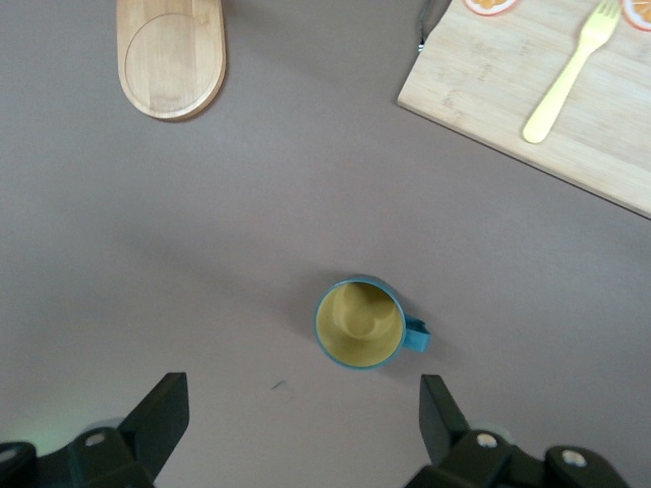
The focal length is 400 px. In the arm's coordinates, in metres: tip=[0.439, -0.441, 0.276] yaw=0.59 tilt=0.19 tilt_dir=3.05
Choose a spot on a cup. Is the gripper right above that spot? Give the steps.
Cup: at (362, 327)
Spot straight below the gripper: (357, 310)
Offset right in the picture ≈ 0.006 m
Offset up in the picture ≈ -0.020 m
Picture right, in the arm's axes = (cos(yaw), sin(yaw)) = (cos(0.59), sin(0.59)) = (0.831, 0.556)
Picture up, in the arm's axes = (-sin(yaw), cos(yaw)) = (-0.556, 0.831)
Move = offset right × picture right + offset up × picture up = 0.006 × (0.831, 0.556) + (-0.020) × (-0.556, 0.831) = (0.016, -0.013) m
Target = tip + move = (0.439, -0.441) + (0.016, -0.013) = (0.455, -0.454) m
Length of the move = √(0.016² + (-0.013)²) = 0.021 m
Lined up (within 0.02 m)? 0.021 ≥ 0.02, so no
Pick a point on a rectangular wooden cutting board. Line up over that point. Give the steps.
Rectangular wooden cutting board: at (482, 73)
Spot straight below the gripper: (357, 310)
Offset right in the picture ≈ 0.140 m
Offset up in the picture ≈ 0.249 m
Picture right, in the arm's axes = (cos(yaw), sin(yaw)) = (cos(0.59), sin(0.59)) = (0.831, 0.556)
Picture up, in the arm's axes = (-sin(yaw), cos(yaw)) = (-0.556, 0.831)
Move = offset right × picture right + offset up × picture up = 0.140 × (0.831, 0.556) + 0.249 × (-0.556, 0.831) = (-0.022, 0.285) m
Target = tip + move = (0.439, -0.441) + (-0.022, 0.285) = (0.417, -0.156) m
Length of the move = √((-0.022)² + 0.285²) = 0.286 m
Lined up before moving (within 0.02 m)? 0.286 ≥ 0.02, so no
